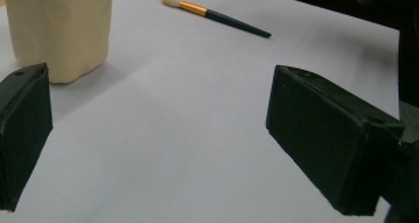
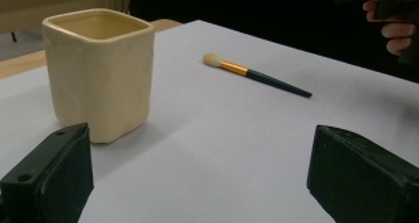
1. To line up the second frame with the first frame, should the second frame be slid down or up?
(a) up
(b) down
(a)
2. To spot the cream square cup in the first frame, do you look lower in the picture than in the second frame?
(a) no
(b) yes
(a)
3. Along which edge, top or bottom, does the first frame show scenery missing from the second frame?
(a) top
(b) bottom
(b)
